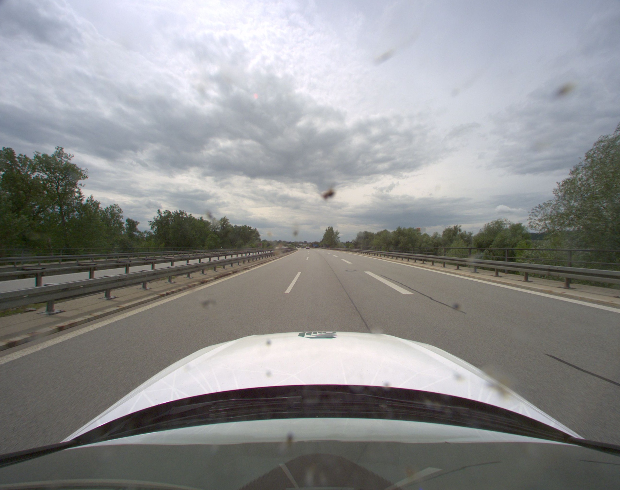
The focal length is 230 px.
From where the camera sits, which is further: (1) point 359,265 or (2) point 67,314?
(1) point 359,265

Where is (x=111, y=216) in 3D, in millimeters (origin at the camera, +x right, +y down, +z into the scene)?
(-53155, -7090, 60749)

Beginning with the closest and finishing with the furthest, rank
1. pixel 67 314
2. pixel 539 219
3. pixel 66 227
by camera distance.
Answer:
pixel 67 314
pixel 539 219
pixel 66 227

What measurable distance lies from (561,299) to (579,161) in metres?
8.50

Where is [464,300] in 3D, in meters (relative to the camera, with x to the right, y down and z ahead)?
(3.89, 1.45, 6.01)

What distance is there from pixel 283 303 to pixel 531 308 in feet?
18.6

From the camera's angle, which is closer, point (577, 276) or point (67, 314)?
point (67, 314)

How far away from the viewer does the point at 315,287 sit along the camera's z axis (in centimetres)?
864

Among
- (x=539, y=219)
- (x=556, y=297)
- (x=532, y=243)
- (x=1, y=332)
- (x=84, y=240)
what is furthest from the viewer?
(x=84, y=240)

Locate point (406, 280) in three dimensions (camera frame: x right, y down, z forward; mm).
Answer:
(3712, 1482, 9360)

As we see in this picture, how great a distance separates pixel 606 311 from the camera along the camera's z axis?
15.6 feet

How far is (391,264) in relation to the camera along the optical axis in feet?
55.8

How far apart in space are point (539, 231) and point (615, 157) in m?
3.58

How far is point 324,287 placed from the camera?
860cm

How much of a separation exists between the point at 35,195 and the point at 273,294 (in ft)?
174

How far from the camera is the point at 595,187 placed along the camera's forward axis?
9299 millimetres

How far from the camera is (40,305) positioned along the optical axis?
523 cm

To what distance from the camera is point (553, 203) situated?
31.8 feet

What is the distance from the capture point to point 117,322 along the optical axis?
4.84m

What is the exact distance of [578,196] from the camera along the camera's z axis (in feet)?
29.4

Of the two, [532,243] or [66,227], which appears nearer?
[532,243]

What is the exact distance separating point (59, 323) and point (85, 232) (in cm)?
5513

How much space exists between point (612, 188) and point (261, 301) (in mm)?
13402
